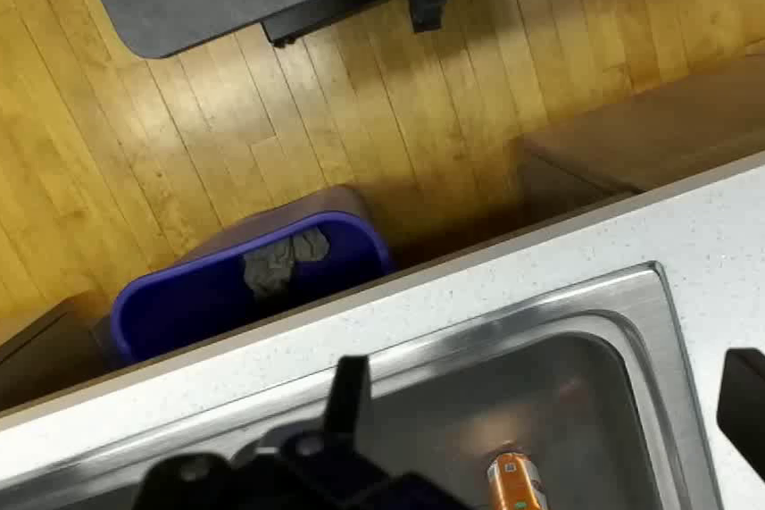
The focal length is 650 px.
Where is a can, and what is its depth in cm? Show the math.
Position in the image: (514, 488)
Opposite edges: (491, 492), (541, 483)
Size in the image = √((541 - 491)² + (492 - 483)²) = 51 px
Actual size ≈ 5.3 cm
Distance from the camera = focal length · actual size / size in the image = 650 · 5.3 / 51 = 67.5 cm
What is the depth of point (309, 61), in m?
1.27
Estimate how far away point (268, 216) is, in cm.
119.2
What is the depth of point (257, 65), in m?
1.26
